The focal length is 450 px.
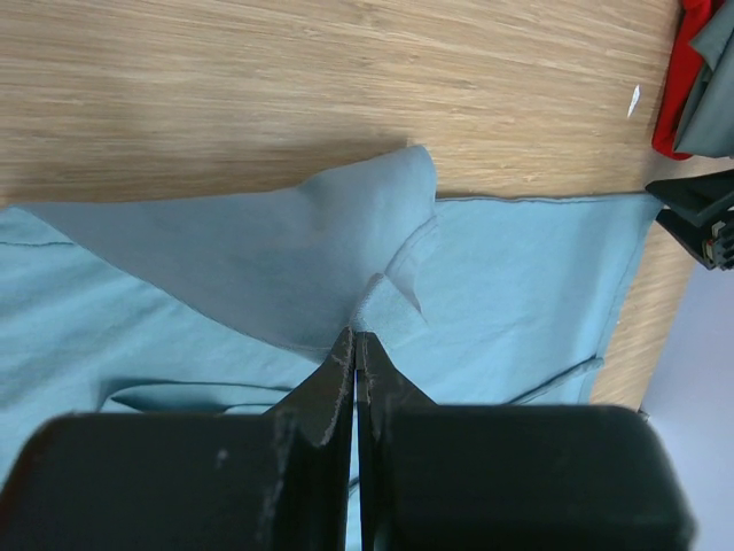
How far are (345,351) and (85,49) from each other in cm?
18.6

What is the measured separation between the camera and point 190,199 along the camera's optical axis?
23.7cm

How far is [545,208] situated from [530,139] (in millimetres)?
72

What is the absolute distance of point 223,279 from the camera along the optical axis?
239mm

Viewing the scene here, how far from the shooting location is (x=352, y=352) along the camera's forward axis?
0.116 metres

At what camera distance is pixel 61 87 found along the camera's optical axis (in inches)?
7.69

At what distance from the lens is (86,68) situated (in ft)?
0.648

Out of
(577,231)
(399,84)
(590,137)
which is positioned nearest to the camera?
(399,84)

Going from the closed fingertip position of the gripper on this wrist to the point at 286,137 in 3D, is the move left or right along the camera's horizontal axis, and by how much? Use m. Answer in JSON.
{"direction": "left", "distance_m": 0.044}

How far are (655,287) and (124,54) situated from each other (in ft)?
2.181

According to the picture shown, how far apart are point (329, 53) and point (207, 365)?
0.662 ft

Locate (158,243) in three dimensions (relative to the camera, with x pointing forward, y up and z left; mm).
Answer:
(224, 17, 105)

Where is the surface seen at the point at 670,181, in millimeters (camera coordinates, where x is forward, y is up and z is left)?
(479, 103, -325)

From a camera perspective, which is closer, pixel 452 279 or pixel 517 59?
pixel 517 59

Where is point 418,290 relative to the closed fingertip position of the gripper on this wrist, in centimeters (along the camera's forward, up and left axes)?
(21.2, 0.8, -4.3)

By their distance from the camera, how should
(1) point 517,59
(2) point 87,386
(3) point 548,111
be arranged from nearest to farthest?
(2) point 87,386
(1) point 517,59
(3) point 548,111

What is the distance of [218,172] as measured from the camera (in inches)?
9.63

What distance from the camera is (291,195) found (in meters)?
0.262

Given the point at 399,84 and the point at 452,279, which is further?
the point at 452,279

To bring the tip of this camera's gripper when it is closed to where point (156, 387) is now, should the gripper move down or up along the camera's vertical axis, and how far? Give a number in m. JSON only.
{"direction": "down", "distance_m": 0.048}

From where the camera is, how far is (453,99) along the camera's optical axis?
31.2 centimetres

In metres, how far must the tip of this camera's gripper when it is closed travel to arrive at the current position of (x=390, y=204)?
0.145

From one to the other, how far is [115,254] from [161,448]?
0.692 ft

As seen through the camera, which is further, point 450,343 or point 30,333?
point 450,343

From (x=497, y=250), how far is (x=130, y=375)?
29.8cm

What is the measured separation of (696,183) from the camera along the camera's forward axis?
18.02 inches

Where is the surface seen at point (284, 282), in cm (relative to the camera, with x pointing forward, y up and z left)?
(24.8, -0.3, 4.6)
